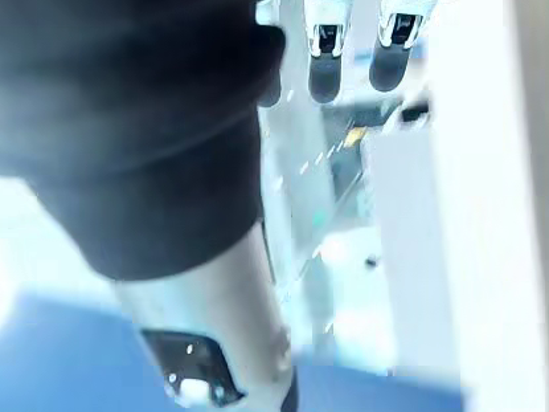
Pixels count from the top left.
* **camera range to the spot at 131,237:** 6.5 cm
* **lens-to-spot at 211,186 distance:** 6.7 cm
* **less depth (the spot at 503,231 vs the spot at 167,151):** the spot at 167,151
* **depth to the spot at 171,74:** 6.3 cm
